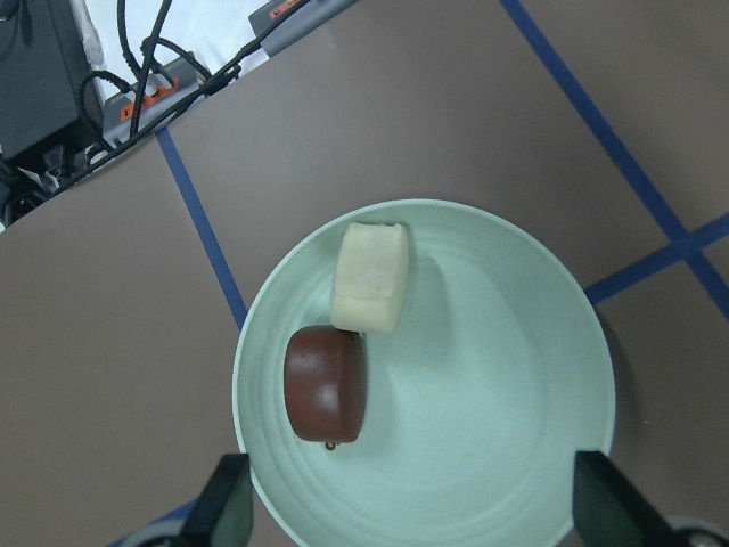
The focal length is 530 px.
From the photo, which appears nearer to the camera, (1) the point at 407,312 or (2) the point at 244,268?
(1) the point at 407,312

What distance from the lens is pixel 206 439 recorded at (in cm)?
31.9

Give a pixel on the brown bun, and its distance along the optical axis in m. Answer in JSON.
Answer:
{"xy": [325, 383], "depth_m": 0.266}

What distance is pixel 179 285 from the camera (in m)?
0.34

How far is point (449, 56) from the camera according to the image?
12.93 inches

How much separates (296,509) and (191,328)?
12.9cm

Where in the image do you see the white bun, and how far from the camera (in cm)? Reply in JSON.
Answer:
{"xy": [371, 276], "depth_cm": 26.7}

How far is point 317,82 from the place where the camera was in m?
0.35

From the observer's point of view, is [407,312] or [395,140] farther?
[395,140]

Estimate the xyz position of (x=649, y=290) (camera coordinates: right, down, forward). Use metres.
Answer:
(0.148, 0.009, 0.277)

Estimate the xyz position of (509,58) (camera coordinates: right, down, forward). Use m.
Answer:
(0.085, -0.130, 0.319)

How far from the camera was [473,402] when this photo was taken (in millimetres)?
284

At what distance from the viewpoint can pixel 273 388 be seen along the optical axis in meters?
0.30

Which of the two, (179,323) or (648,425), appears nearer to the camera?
(648,425)

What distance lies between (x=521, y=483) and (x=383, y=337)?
104mm

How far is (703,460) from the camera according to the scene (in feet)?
0.84

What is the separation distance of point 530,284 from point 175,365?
22.1cm

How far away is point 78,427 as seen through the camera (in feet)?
1.12

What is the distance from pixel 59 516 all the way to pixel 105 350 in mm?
107
